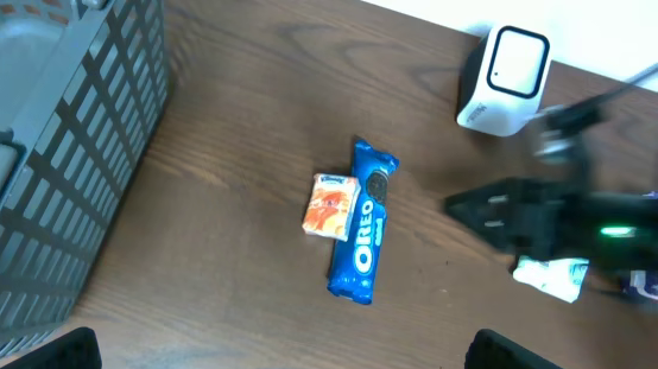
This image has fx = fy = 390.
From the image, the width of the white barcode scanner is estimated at 10.6 centimetres.
